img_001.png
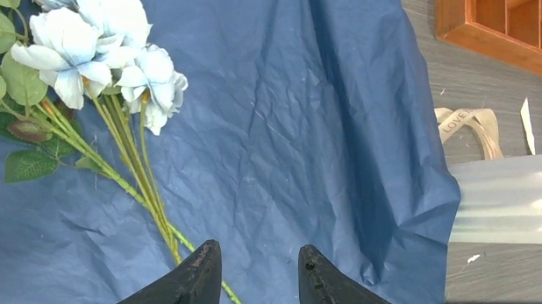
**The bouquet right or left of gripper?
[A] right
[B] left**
[B] left

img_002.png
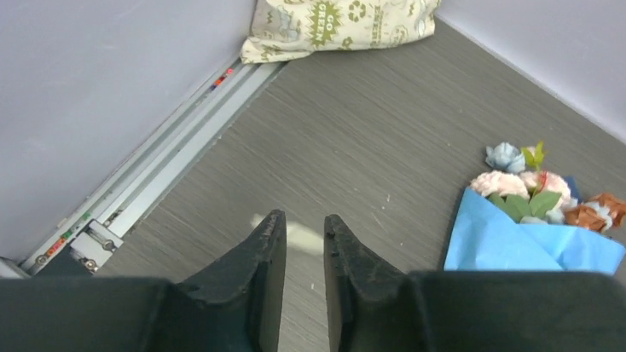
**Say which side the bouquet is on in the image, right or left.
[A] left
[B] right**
[B] right

